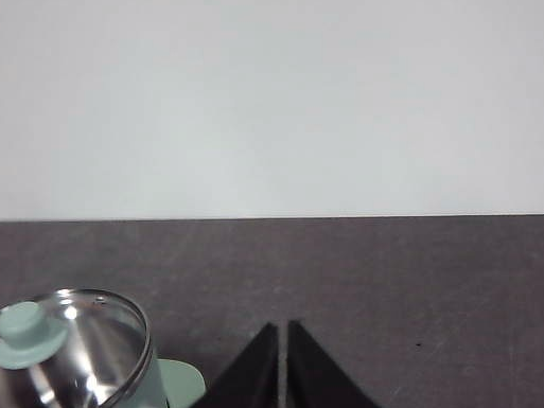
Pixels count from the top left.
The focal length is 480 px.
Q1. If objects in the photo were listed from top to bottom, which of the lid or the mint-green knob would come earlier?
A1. the mint-green knob

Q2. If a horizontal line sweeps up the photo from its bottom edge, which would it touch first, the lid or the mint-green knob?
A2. the lid

